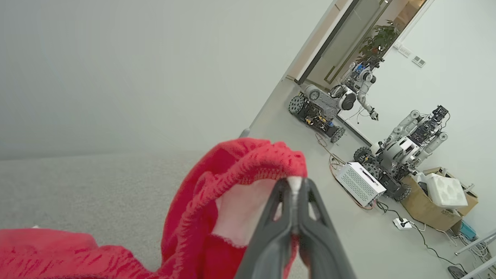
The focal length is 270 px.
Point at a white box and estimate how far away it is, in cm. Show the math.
Location: (362, 185)
Opposite edges: (343, 166), (374, 198)
Span in pixels = sqrt((374 - 343)^2 + (198 - 166)^2) = 45 px
Real span ≈ 34.0 cm
Depth = focal length * real span / span in pixels = 270 * 34.0 / 45 = 204.0 cm
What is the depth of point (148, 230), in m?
0.377
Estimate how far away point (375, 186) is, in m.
2.067
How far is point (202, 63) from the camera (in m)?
0.757
